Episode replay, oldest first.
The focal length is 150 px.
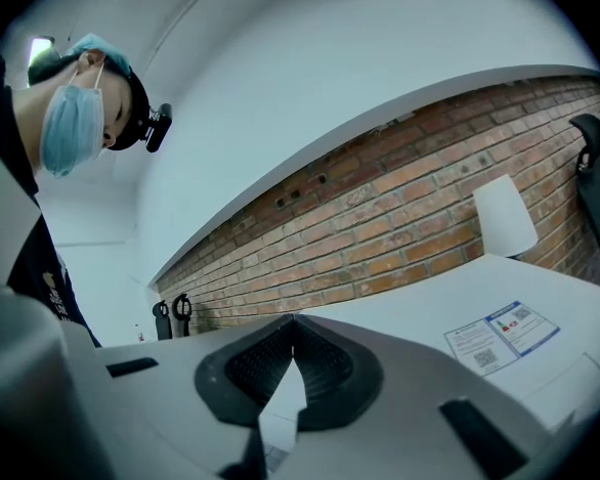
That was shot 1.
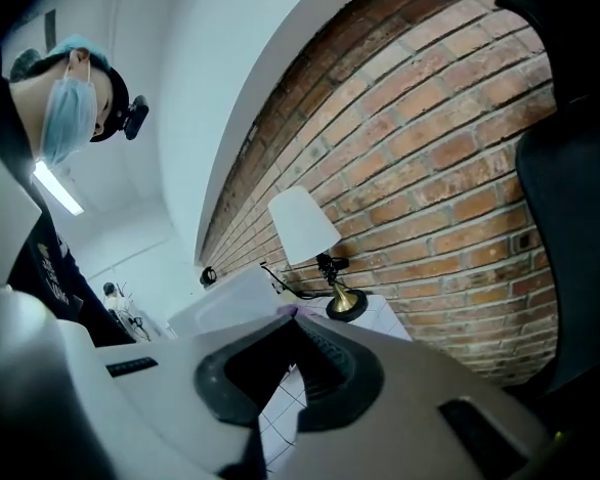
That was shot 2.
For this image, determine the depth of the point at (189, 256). The point at (189, 256) sits about 236.5 cm away.
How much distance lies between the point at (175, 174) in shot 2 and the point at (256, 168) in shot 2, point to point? Around 103.4 cm, point to point.
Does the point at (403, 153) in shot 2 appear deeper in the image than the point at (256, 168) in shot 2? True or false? false
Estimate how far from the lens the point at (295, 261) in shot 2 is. It's roughly 37.9 cm from the lens.
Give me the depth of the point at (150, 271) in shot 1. Maybe 136.1 cm.
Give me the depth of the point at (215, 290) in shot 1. Roughly 88.4 cm.
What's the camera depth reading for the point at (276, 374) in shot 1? Close to 8.4 cm.
